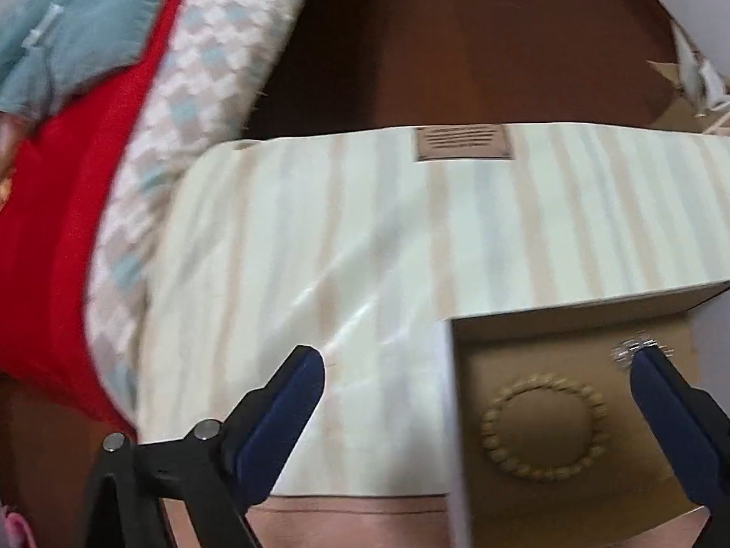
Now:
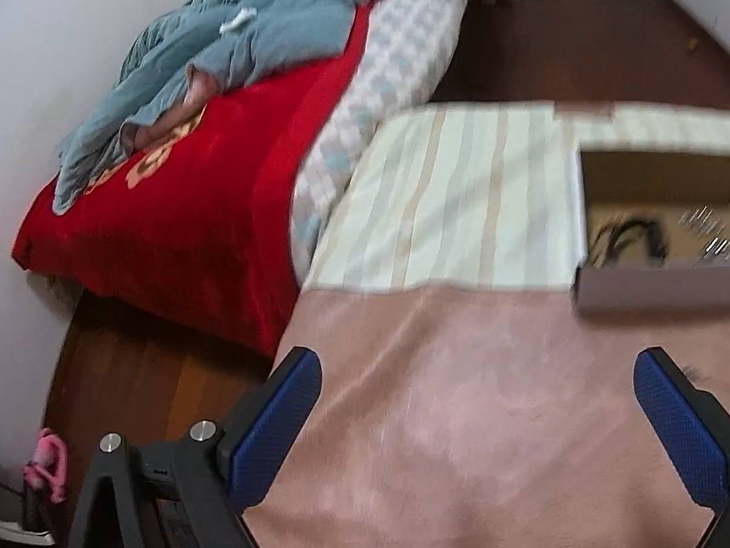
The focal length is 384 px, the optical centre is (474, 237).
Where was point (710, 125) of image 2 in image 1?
[658, 157]
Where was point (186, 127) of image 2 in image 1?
[6, 183]
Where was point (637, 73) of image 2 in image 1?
[534, 9]
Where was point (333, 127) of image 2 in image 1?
[116, 210]
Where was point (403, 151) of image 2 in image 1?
[201, 242]
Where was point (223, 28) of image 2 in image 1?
[28, 40]
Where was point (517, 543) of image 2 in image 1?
out of view
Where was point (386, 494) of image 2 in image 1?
out of view
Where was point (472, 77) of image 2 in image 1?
[339, 20]
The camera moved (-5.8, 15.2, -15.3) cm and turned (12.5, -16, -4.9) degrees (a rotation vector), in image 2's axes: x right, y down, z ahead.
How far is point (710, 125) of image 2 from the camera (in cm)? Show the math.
In image 1: (658, 157)
Lens distortion: too large to triangulate
Estimated depth ≈ 40.6 cm
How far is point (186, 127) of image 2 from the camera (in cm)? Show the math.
In image 1: (6, 183)
Lens distortion: too large to triangulate
Estimated depth ≈ 58.7 cm
